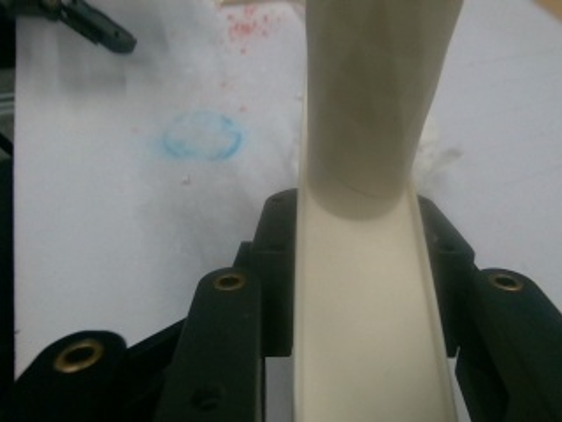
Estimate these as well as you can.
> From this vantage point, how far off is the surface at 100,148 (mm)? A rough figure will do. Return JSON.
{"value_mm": 240}
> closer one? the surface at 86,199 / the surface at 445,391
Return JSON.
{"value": "surface at 445,391"}
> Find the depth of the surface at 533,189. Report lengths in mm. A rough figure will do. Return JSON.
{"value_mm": 239}
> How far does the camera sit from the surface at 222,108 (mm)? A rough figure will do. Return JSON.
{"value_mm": 267}
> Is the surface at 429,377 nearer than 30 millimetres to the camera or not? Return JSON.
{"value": false}
